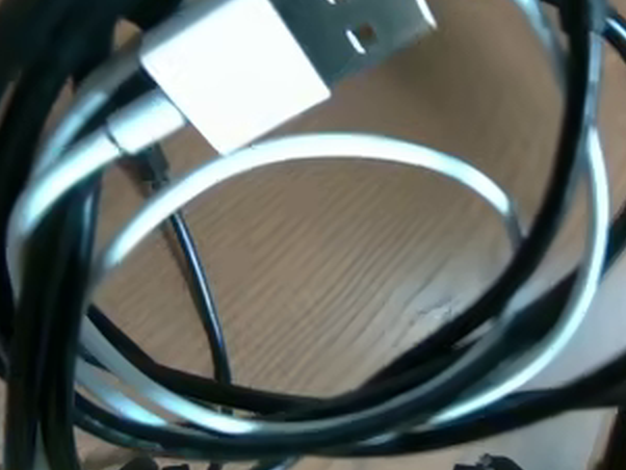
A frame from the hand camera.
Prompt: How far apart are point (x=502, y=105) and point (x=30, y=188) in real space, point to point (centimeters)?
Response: About 41.3 centimeters

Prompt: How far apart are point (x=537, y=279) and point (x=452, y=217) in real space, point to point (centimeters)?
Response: About 10.5 centimeters

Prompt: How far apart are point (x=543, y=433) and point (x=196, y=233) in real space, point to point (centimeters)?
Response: About 28.6 centimeters

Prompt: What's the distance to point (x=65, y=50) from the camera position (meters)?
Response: About 0.083 meters

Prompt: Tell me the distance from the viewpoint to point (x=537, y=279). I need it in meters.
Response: About 0.450 meters

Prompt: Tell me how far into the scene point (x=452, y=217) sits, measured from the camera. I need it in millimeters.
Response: About 384 millimeters

